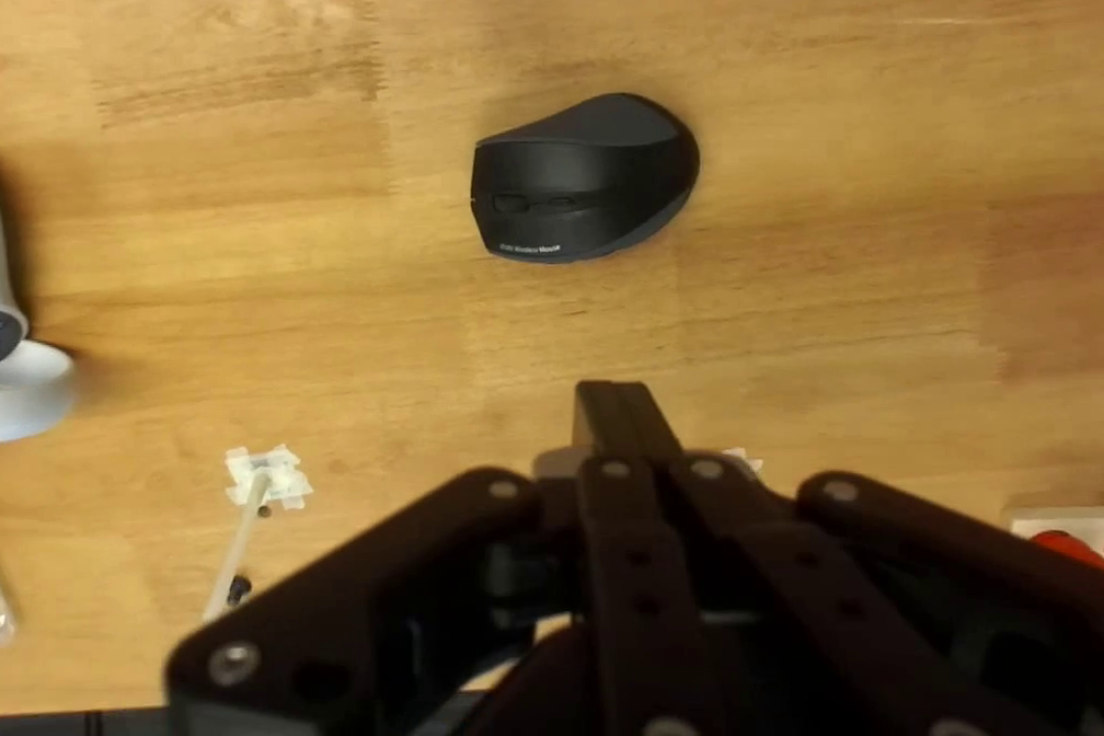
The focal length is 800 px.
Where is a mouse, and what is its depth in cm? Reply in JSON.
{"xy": [583, 175], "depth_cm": 34.9}
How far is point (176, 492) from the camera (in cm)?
47.5
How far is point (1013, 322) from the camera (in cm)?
40.3
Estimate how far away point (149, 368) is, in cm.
44.1
